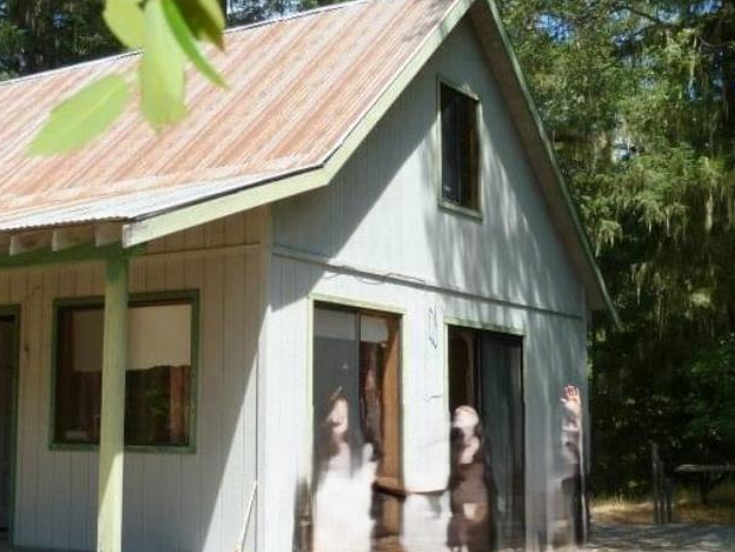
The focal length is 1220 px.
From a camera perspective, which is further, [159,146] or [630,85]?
[630,85]

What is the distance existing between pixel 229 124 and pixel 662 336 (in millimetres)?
12518

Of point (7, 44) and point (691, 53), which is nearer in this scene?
point (691, 53)

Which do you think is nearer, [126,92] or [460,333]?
[126,92]

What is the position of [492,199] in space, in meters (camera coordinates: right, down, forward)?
(1.30, -0.80, 12.97)

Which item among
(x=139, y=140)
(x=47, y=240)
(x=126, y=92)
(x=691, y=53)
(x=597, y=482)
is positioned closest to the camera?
(x=126, y=92)

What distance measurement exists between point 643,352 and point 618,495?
2.73m

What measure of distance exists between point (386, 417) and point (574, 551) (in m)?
1.98

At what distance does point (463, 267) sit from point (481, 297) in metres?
0.46

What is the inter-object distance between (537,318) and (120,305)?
22.5ft

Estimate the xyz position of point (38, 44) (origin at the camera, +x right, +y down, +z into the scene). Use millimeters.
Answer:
(-7219, -5086, 26437)

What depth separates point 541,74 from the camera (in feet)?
61.2

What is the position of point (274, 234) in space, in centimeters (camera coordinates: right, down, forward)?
(-71, -32, 939)

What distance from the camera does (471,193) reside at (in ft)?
41.3

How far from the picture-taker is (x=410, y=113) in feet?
37.5

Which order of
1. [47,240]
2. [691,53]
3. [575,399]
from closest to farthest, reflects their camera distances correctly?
[47,240] → [575,399] → [691,53]

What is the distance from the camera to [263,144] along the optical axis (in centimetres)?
1035

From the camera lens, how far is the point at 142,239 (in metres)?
7.47

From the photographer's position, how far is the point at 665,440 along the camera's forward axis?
24.6 m

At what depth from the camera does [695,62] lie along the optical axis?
16776mm

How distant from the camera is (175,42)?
1.72 metres

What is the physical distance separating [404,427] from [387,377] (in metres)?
0.47

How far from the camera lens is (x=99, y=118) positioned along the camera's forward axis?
67.2 inches
